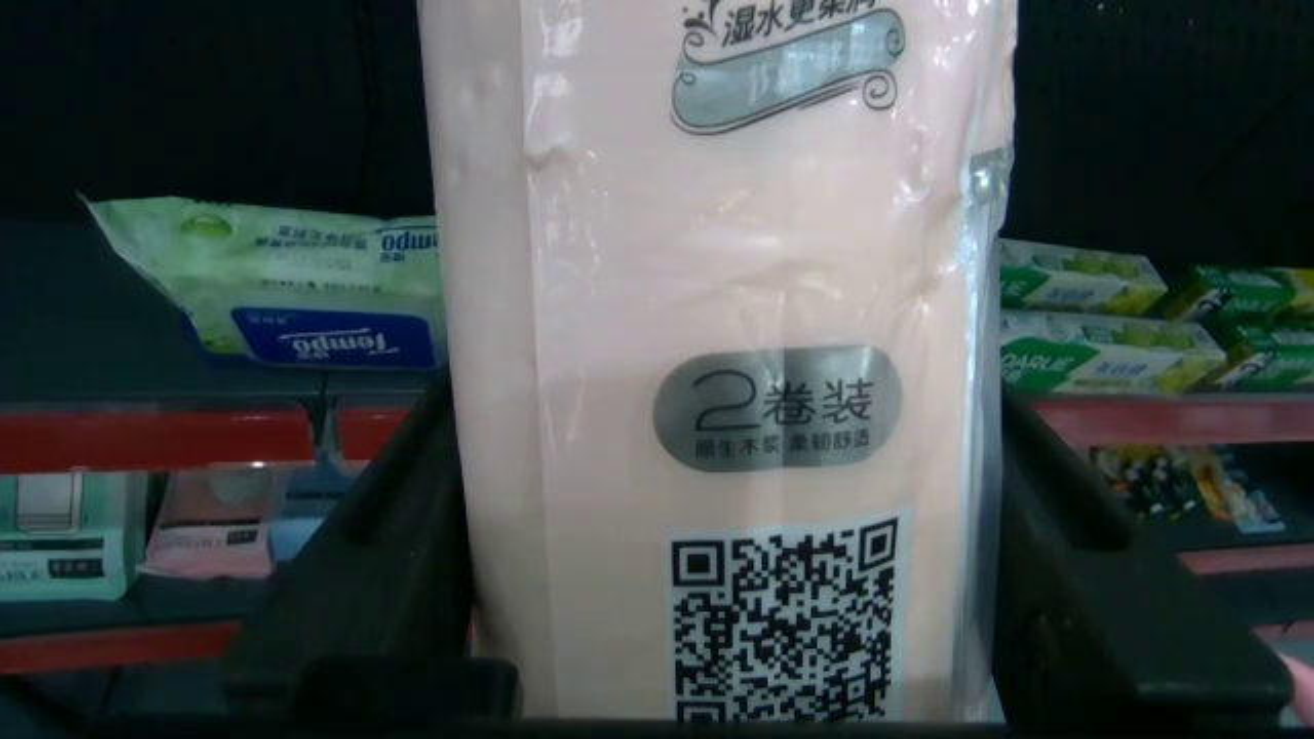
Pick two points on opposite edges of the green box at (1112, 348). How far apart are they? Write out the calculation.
Actual size ≈ 6.0 cm
Edge pixels: (1111, 392), (1114, 316)
Apparent size = sqrt((1114 - 1111)^2 + (392 - 316)^2) = 76 px
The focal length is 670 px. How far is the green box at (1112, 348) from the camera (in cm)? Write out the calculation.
Distance = focal length * actual size / apparent size = 670 * 6.0 / 76 = 52.9 cm
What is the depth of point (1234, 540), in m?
0.961
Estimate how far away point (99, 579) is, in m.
0.651
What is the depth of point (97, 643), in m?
0.654
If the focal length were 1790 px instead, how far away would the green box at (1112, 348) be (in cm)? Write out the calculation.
Distance = focal length * actual size / apparent size = 1790 * 6.0 / 76 = 141.3 cm
